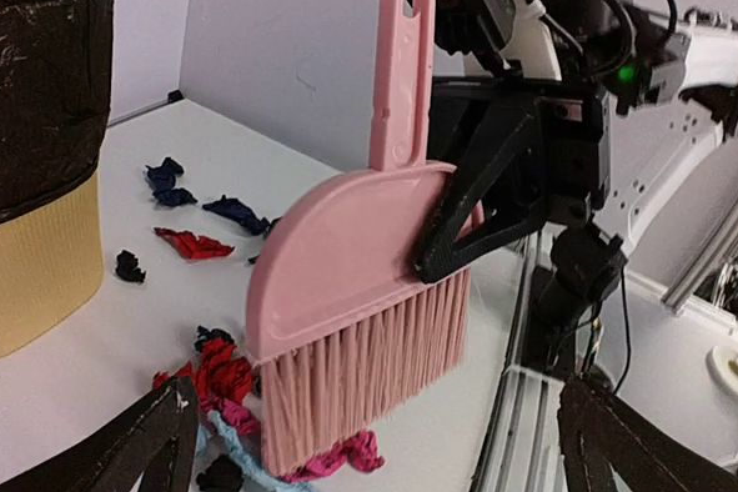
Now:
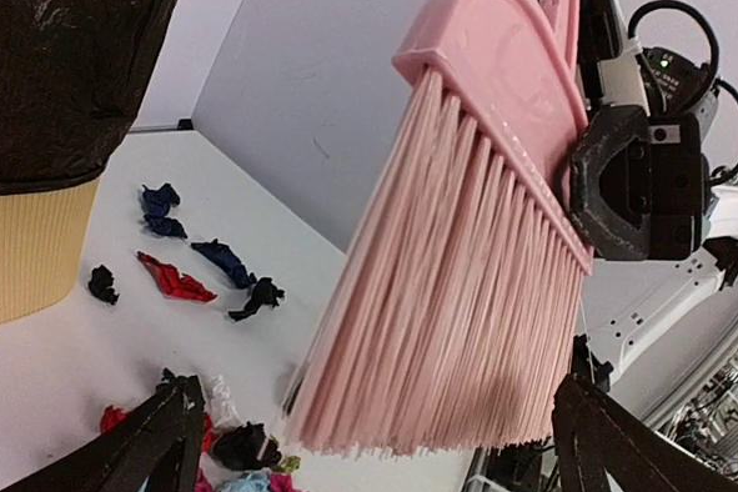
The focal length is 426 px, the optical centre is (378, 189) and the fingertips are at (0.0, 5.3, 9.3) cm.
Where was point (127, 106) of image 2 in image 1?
[99, 104]
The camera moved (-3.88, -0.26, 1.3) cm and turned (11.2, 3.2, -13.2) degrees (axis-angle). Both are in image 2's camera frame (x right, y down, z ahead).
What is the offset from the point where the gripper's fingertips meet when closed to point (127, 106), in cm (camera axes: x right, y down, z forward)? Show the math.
Match in image 1: (99, 104)
Lens distortion: too large to triangulate
Estimated depth: about 26.2 cm
Right of the camera: about -17.8 cm
Down from the camera: about -5.8 cm
Offset = (right, down, depth) - fingertips = (-17.8, -5.8, 26.2) - (0.0, 5.3, 9.3) = (-17.8, -11.1, 16.9) cm
If I closed now, would that point be between the fingertips? no
